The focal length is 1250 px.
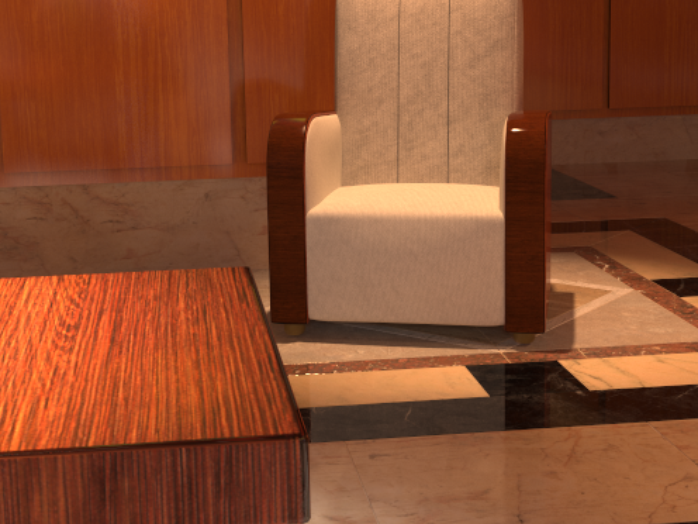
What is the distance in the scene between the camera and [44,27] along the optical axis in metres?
3.97

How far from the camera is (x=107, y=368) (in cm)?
133

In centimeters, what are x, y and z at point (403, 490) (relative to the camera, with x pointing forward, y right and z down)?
(238, 10, 43)

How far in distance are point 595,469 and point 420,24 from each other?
1.60 m

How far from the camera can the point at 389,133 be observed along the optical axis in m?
3.64

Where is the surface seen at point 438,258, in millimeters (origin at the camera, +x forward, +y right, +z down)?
(3271, 232, -10)

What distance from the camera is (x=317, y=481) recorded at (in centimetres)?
243

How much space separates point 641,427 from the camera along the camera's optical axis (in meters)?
2.70

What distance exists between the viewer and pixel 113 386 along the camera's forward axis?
1272mm

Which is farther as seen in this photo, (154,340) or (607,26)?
(607,26)

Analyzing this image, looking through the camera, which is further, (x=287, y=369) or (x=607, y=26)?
(x=607, y=26)

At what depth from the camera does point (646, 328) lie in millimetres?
3457

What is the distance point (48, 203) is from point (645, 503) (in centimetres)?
246

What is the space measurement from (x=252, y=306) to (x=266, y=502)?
1.59 ft

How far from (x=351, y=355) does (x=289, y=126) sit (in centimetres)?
64

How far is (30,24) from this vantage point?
396cm

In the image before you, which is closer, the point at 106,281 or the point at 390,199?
the point at 106,281

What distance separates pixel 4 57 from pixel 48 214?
21.3 inches

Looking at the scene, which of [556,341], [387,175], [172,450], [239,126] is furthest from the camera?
[239,126]

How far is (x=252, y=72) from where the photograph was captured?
4096 millimetres

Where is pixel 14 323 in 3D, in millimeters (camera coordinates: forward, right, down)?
(1524, -411, 75)

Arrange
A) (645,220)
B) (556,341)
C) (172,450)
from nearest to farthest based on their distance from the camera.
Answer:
(172,450), (556,341), (645,220)

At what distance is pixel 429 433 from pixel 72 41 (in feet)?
6.57
